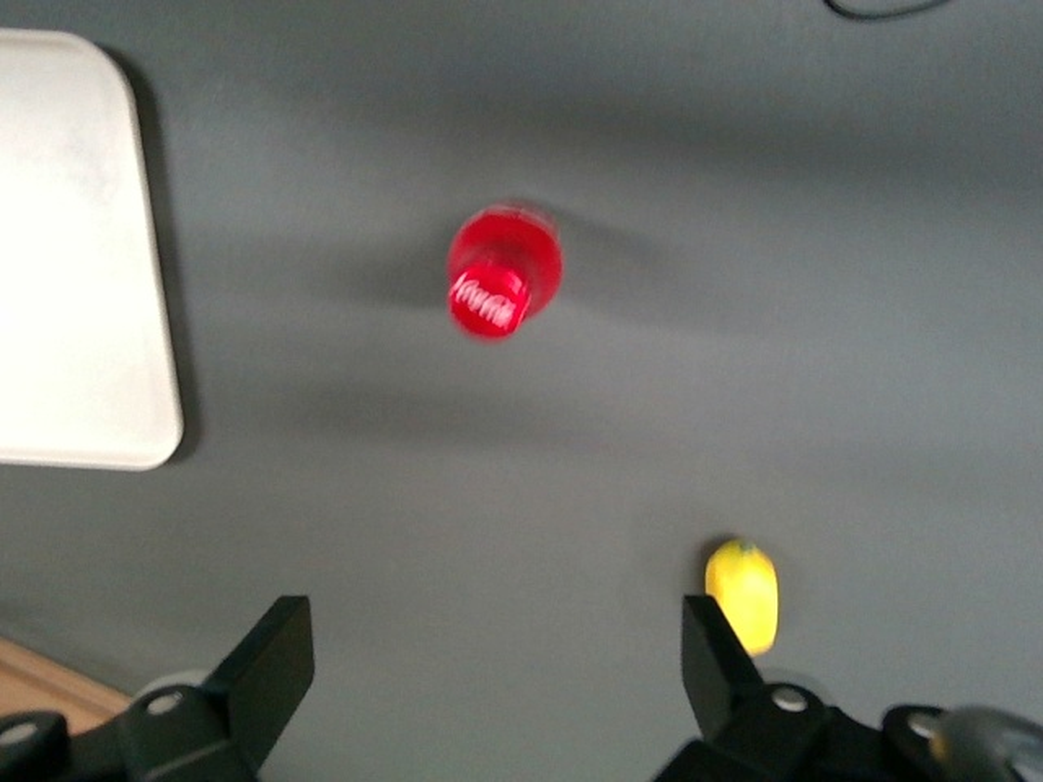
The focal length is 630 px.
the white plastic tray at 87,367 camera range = 16 inches.
